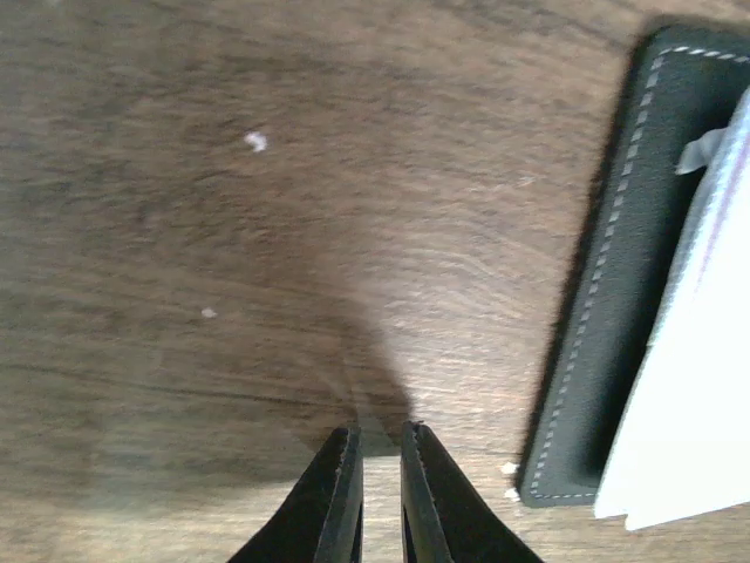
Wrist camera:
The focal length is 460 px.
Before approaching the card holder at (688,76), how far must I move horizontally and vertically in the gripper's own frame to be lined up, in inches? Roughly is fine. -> Right: 2 in; up: 3 in
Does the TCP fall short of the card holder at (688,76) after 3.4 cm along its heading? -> No
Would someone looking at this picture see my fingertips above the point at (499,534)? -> Yes
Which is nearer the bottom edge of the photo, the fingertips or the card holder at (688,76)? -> The fingertips
